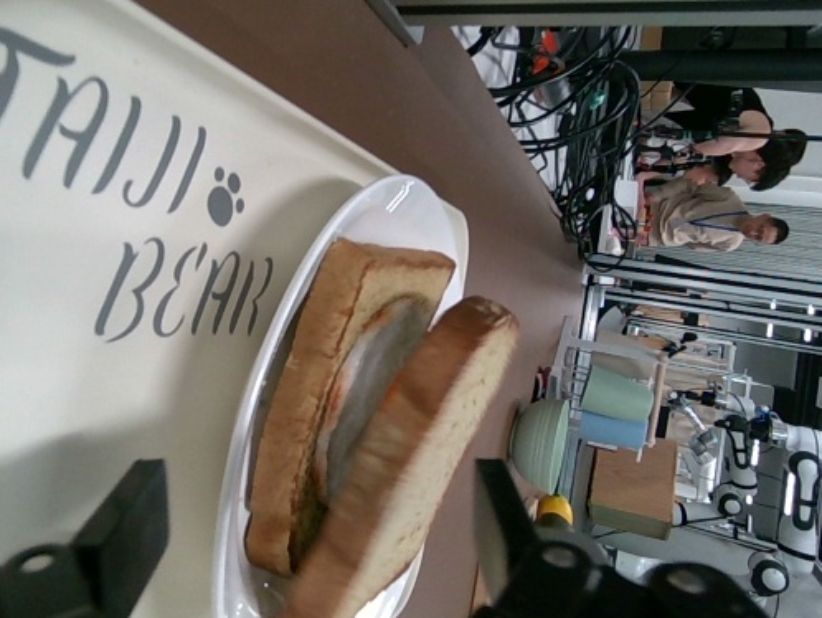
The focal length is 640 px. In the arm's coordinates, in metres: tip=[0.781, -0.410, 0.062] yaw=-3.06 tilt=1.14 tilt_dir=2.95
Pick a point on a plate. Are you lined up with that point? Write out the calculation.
Plate: pixel (398, 212)
Spot straight below the gripper: (139, 423)
Offset right in the image: about 0.131 m
Offset up in the image: about 0.032 m
Image right, in the arm's axes = (cos(yaw), sin(yaw)) = (cos(-3.06), sin(-3.06)) = (-0.997, -0.082)
Image up, in the arm's axes = (-sin(yaw), cos(yaw)) = (0.082, -0.997)
Move = offset right * image right + offset up * image up = 0.131 * (-0.997, -0.082) + 0.032 * (0.082, -0.997) = (-0.128, -0.043) m
New position = tip + move = (0.781, -0.410) + (-0.128, -0.043) = (0.653, -0.453) m
Length of the move = sqrt((-0.128)^2 + (-0.043)^2) = 0.135 m
Lined up (within 0.02 m)? 0.135 >= 0.02, so no
